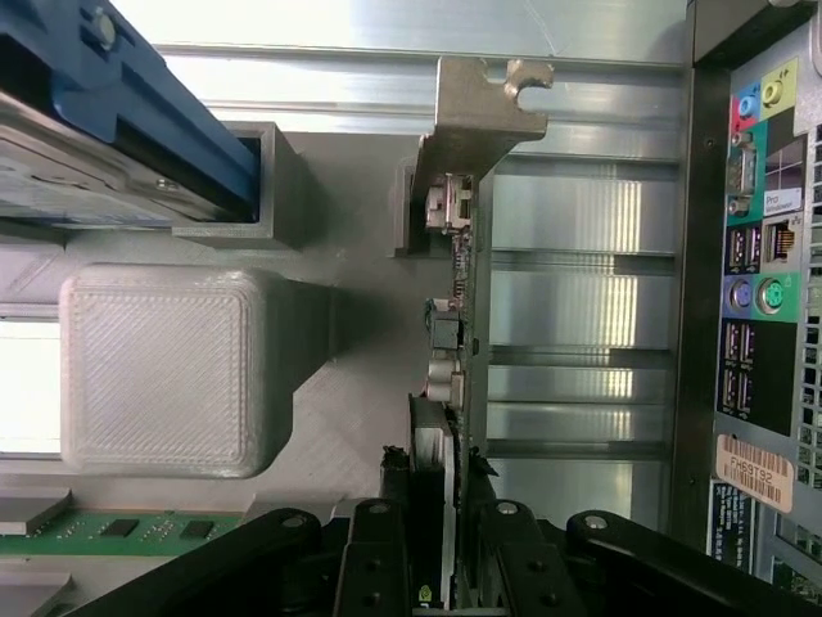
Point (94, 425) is 14.0 centimetres above the table.
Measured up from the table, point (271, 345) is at 13.8 centimetres.
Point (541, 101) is 0.0 centimetres above the table.
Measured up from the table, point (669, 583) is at 12.6 centimetres.
